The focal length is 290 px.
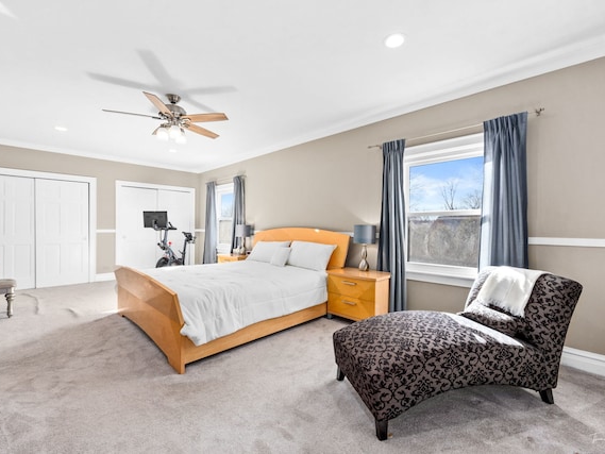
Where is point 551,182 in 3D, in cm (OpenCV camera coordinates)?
(217, -39, 253)

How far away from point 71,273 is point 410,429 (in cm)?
639

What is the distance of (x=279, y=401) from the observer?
1.97 meters

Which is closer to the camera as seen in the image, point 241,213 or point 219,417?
point 219,417

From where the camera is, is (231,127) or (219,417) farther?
(231,127)

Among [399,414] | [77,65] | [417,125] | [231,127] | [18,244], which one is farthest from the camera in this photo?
[18,244]

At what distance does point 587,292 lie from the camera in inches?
93.6

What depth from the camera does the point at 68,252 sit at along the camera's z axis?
5626mm

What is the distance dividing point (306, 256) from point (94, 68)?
9.95 ft

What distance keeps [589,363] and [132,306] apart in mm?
4355

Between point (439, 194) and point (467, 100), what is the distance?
3.31ft

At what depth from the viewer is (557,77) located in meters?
2.53

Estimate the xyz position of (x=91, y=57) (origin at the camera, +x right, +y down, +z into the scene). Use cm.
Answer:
(-184, -148, 261)

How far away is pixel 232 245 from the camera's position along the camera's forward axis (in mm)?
5931

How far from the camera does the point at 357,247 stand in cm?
405

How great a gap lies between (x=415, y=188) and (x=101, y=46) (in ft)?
11.1

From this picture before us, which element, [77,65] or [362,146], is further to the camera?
[362,146]

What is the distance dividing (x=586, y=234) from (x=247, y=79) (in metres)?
3.33

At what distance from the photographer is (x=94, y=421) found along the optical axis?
1.77m

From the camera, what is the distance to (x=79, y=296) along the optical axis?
4728 millimetres

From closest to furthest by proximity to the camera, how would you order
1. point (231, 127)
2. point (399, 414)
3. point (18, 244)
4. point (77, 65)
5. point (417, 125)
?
point (399, 414), point (77, 65), point (417, 125), point (231, 127), point (18, 244)

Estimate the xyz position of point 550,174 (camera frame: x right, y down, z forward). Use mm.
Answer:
(2168, -456, 2538)

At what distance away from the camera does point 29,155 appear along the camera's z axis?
524 centimetres
